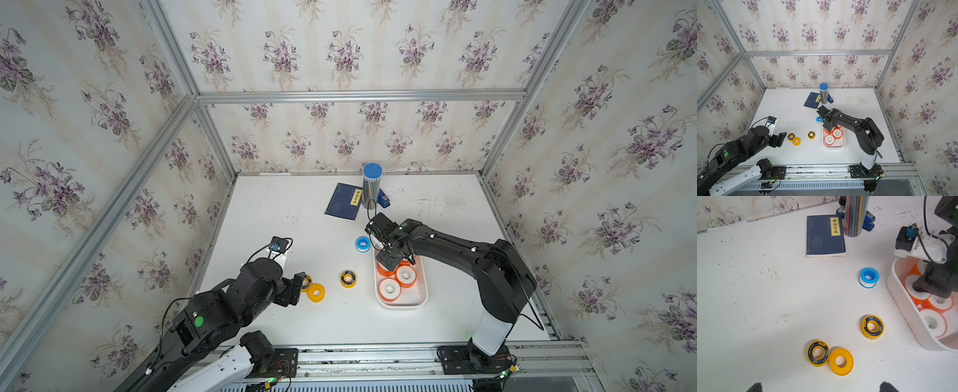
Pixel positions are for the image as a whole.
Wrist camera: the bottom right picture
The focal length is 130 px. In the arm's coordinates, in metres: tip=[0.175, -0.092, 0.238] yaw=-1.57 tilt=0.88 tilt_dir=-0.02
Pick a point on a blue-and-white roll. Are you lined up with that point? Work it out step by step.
Blue-and-white roll: pixel (869, 276)
Going straight down, the gripper lands at: (824, 381)
Error right in the image ≈ 0.137 m
Error up in the image ≈ 0.270 m
Image right, in the arm's axes = (cos(yaw), sin(yaw)) = (cos(-1.57), sin(-1.57)) = (0.001, -1.000)
Image up, in the arm's axes = (-sin(yaw), cos(yaw)) = (1.000, 0.001)
Move = error right × image right + error up × image up = 0.137 × (0.001, -1.000) + 0.270 × (1.000, 0.001) = (0.270, -0.137) m
New position = tip + move = (0.175, -0.092) + (0.270, -0.137) = (0.445, -0.229) m
Length of the move = √(0.270² + (-0.137)²) = 0.303 m
Lined up (within 0.02 m)? 0.303 ≥ 0.02, so no
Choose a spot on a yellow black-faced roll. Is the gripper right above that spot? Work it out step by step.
Yellow black-faced roll: pixel (818, 353)
Going straight down, the gripper lands at: (824, 381)
Error right in the image ≈ -0.014 m
Error up in the image ≈ 0.057 m
Image right, in the arm's axes = (cos(yaw), sin(yaw)) = (cos(-1.57), sin(-1.57)) = (0.001, -1.000)
Image up, in the arm's axes = (-sin(yaw), cos(yaw)) = (1.000, 0.001)
Move = error right × image right + error up × image up = -0.014 × (0.001, -1.000) + 0.057 × (1.000, 0.001) = (0.057, 0.014) m
New position = tip + move = (0.175, -0.092) + (0.057, 0.014) = (0.232, -0.078) m
Length of the move = √(0.057² + 0.014²) = 0.059 m
Lined up (within 0.02 m)? 0.059 ≥ 0.02, so no
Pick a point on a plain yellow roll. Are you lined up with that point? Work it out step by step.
Plain yellow roll: pixel (841, 361)
Going straight down, the gripper lands at: (824, 381)
Error right in the image ≈ 0.040 m
Error up in the image ≈ 0.040 m
Image right, in the arm's axes = (cos(yaw), sin(yaw)) = (cos(-1.57), sin(-1.57)) = (0.001, -1.000)
Image up, in the arm's axes = (-sin(yaw), cos(yaw)) = (1.000, 0.001)
Move = error right × image right + error up × image up = 0.040 × (0.001, -1.000) + 0.040 × (1.000, 0.001) = (0.040, -0.040) m
New position = tip + move = (0.175, -0.092) + (0.040, -0.040) = (0.215, -0.132) m
Length of the move = √(0.040² + (-0.040)²) = 0.057 m
Lined up (within 0.02 m)? 0.057 ≥ 0.02, so no
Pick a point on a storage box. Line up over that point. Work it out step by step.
Storage box: pixel (904, 314)
Going straight down, the gripper lands at: (824, 381)
Error right in the image ≈ 0.211 m
Error up in the image ≈ 0.148 m
Image right, in the arm's axes = (cos(yaw), sin(yaw)) = (cos(-1.57), sin(-1.57)) = (0.001, -1.000)
Image up, in the arm's axes = (-sin(yaw), cos(yaw)) = (1.000, 0.001)
Move = error right × image right + error up × image up = 0.211 × (0.001, -1.000) + 0.148 × (1.000, 0.001) = (0.148, -0.211) m
New position = tip + move = (0.175, -0.092) + (0.148, -0.211) = (0.323, -0.303) m
Length of the move = √(0.148² + (-0.211)²) = 0.258 m
Lined up before moving (within 0.02 m)? 0.258 ≥ 0.02, so no
